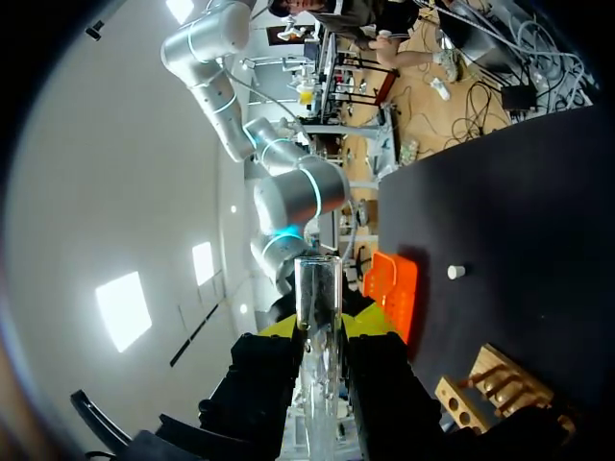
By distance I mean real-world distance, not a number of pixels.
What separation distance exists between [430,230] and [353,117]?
3.811 meters

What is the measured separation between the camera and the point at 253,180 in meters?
5.068

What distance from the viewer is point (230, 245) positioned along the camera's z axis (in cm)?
401.4

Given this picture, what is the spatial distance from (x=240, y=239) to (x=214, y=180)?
1.745 meters

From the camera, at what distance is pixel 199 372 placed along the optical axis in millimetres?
2129

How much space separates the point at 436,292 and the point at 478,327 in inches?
5.19

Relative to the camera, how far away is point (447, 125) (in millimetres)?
1066

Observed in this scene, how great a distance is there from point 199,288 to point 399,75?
3.822 meters

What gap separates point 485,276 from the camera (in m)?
0.223

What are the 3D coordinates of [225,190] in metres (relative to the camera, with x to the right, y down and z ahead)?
(-1.851, -1.002, 3.714)

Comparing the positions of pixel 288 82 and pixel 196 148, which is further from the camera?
pixel 288 82

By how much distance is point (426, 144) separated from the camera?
4.522ft

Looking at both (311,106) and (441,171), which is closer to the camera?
(441,171)

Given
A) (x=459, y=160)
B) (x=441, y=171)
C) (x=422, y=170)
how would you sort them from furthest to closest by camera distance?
(x=422, y=170) > (x=441, y=171) > (x=459, y=160)

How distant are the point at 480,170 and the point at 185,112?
10.672 feet

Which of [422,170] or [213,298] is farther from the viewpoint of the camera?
[213,298]

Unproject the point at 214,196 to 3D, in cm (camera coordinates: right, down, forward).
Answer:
(-192.3, -82.7, 341.1)

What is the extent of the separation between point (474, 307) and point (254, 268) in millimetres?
5411

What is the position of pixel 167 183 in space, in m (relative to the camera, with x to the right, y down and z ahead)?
(-1.821, -0.689, 1.918)

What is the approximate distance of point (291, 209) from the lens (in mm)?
342

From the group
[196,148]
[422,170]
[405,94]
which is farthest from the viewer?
[196,148]

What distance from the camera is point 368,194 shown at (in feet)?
9.602

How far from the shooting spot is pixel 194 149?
2.476 meters
